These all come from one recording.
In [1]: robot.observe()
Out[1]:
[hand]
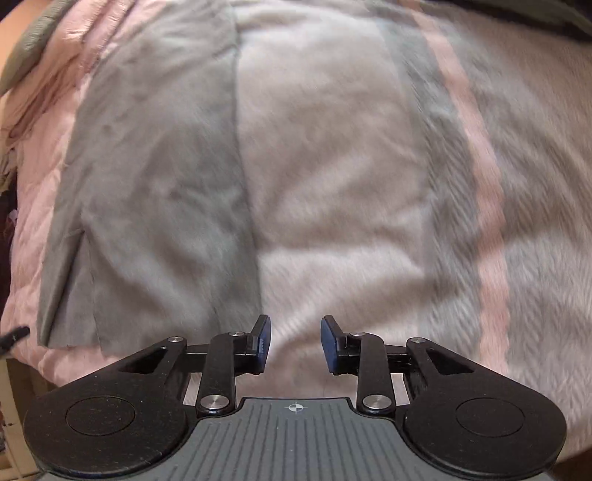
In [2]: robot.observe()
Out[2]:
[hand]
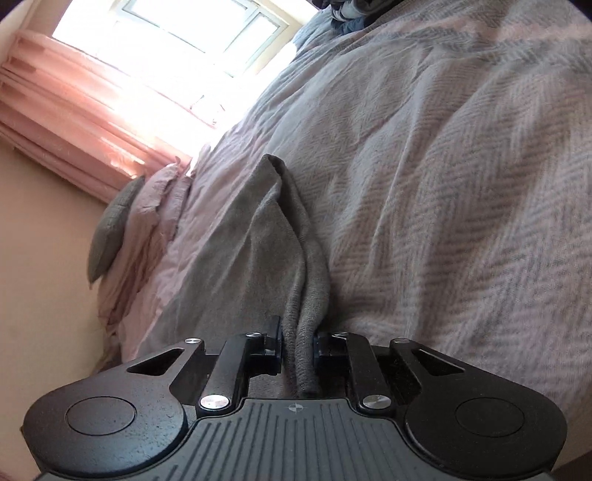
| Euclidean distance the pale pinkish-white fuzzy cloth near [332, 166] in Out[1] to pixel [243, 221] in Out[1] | 3.5 inches |
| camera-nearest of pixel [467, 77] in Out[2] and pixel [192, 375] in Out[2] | Pixel [192, 375] in Out[2] |
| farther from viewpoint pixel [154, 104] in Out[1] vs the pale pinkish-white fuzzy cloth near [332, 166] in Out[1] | Pixel [154, 104] in Out[1] |
